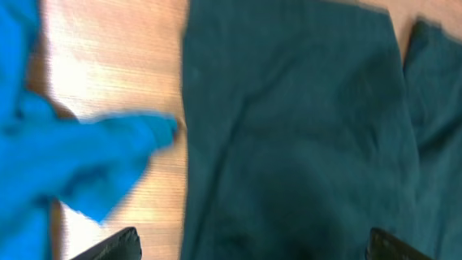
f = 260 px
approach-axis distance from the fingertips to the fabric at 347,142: 0.215 metres
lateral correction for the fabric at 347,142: right
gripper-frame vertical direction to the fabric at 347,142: down
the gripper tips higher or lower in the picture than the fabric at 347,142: lower
